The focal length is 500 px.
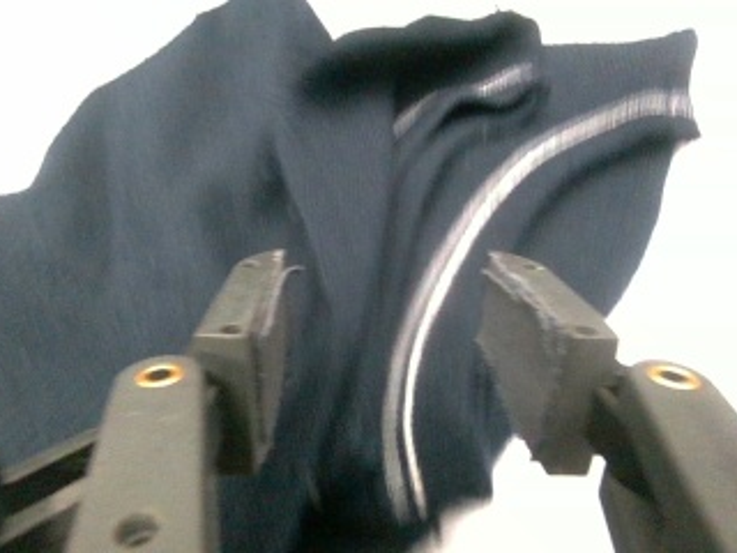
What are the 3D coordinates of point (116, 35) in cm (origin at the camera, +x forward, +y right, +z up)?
(41.2, -21.4, 20.4)

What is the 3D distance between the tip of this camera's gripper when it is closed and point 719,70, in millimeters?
271

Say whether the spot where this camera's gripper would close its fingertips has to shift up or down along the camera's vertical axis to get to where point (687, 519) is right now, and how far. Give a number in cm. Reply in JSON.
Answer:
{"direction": "down", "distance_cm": 1.8}

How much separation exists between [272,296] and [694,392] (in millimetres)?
64

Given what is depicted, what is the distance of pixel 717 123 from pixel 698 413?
0.229 meters

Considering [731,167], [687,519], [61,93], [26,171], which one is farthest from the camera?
[61,93]

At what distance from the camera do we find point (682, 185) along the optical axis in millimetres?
206

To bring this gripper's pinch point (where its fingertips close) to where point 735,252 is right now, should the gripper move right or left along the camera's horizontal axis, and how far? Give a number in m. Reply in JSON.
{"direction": "right", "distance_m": 0.124}

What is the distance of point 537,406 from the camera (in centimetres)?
8.1

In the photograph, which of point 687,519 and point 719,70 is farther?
point 719,70

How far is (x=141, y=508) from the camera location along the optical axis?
4.8 centimetres

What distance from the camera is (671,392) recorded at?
66mm

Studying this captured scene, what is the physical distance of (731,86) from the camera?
0.857 ft

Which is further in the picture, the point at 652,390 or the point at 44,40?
the point at 44,40

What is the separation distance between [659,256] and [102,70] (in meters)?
0.374

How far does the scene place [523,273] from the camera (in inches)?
3.75

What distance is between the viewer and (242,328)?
75 millimetres

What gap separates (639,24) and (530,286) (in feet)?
1.060

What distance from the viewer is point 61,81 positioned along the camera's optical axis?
1.135ft

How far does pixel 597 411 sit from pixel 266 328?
51mm

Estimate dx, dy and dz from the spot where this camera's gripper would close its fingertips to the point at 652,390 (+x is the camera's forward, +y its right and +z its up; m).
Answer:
(-0.046, 0.034, -0.008)

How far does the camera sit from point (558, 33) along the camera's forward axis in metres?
0.327

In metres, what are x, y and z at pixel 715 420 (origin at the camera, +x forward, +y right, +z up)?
(0.061, 0.041, -0.017)

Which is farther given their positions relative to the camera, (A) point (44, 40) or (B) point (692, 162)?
(A) point (44, 40)

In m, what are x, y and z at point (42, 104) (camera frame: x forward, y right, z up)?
(0.320, -0.217, 0.114)

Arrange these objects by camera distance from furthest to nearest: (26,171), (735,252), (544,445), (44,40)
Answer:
(44,40), (26,171), (735,252), (544,445)
